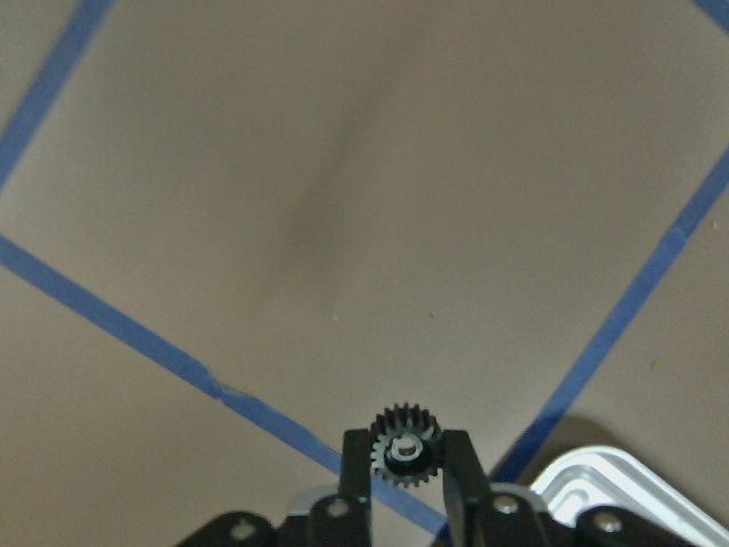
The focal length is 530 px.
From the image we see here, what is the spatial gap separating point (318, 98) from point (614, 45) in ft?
0.387

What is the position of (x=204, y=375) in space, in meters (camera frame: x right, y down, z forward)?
(-0.066, 0.042, 0.217)

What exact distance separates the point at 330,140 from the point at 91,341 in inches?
4.88

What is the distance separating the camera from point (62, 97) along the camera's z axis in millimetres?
196

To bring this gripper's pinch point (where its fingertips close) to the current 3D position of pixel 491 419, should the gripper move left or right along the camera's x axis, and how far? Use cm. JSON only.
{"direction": "right", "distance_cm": 4.2}

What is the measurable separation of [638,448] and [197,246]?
0.209 metres

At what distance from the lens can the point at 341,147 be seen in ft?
0.676

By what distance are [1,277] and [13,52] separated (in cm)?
8.4

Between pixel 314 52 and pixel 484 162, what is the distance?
0.255 ft

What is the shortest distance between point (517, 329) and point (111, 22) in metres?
0.197

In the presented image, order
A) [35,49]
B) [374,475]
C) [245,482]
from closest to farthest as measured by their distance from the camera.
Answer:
[374,475] < [35,49] < [245,482]

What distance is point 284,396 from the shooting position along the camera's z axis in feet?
0.723

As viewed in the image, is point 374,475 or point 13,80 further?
point 13,80

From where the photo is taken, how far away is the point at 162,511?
8.82 inches

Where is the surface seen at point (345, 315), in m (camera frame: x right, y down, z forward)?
(-0.009, 0.017, 0.217)

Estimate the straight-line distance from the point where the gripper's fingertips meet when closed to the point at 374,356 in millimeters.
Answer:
65

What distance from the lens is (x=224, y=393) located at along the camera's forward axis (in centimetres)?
21.8

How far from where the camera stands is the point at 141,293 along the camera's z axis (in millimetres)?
209

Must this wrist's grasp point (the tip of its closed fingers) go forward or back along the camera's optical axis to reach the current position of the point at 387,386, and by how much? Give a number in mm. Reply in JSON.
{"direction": "forward", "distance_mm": 63}

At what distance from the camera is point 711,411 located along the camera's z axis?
0.235 meters

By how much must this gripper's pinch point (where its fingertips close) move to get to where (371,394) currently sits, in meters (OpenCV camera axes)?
(-0.010, -0.007, 0.063)

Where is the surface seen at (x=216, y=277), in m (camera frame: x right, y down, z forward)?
(-0.060, 0.002, 0.211)

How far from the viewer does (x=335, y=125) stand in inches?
8.06

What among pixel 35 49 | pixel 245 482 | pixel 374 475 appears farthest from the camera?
pixel 245 482

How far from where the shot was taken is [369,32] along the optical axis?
20.0 cm

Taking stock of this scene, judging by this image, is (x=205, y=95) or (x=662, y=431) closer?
(x=205, y=95)

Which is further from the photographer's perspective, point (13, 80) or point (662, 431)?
point (662, 431)
